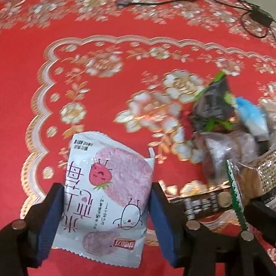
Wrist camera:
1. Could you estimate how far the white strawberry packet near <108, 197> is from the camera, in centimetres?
Roughly 10.3cm.
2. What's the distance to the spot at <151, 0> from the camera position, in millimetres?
I'd say 338mm.
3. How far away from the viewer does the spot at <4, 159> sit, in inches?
About 6.5in.
